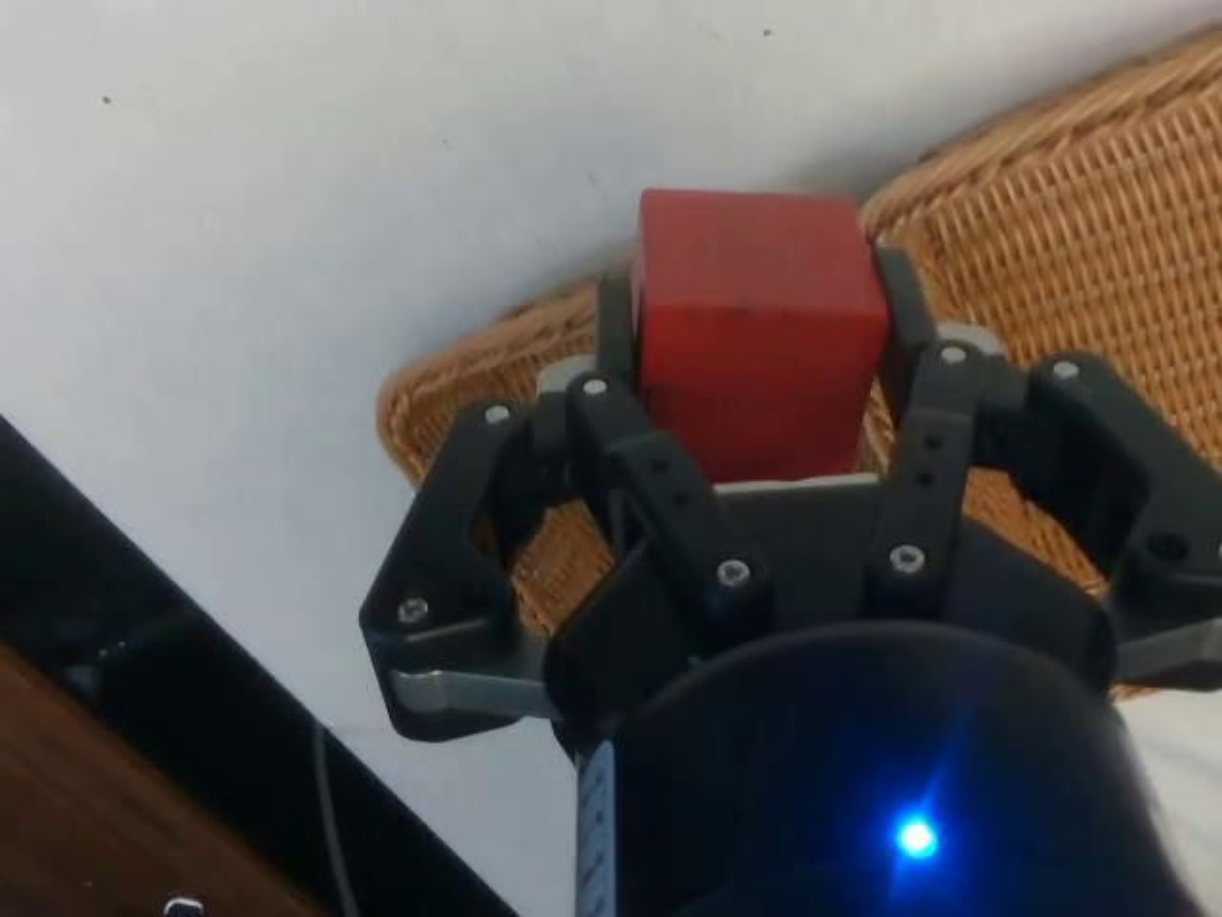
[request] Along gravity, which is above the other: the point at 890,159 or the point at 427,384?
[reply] The point at 427,384 is higher.
